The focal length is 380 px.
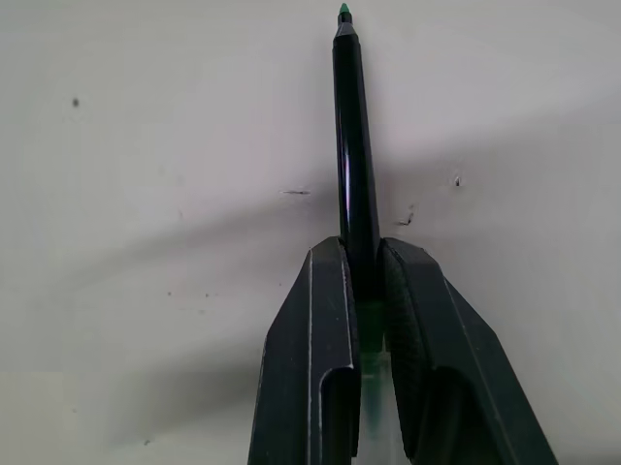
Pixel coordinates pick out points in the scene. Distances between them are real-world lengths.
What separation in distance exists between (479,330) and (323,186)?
0.058 metres

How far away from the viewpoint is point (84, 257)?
10.2cm

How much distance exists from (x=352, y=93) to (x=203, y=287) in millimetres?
63

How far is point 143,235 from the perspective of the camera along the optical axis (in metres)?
0.104

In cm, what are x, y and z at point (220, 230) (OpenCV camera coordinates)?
(-2.4, 0.0, 10.5)

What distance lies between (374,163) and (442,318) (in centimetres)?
5.6

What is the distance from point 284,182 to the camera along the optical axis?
109mm

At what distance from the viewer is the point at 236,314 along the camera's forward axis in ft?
0.326

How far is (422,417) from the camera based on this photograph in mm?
63

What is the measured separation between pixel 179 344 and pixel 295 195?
0.050 meters

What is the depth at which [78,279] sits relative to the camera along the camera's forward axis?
10.1cm

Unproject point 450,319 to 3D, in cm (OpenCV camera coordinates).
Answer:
(2.4, 1.5, 6.5)

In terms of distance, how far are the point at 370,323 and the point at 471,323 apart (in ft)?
0.089

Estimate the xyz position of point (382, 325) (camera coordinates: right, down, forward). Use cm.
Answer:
(1.7, 2.2, 8.8)

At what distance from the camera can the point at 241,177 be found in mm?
110

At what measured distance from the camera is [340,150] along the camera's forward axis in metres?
0.097

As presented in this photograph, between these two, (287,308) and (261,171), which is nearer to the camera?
(287,308)

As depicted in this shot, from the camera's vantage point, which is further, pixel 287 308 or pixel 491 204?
pixel 491 204

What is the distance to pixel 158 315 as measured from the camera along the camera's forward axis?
0.099 metres
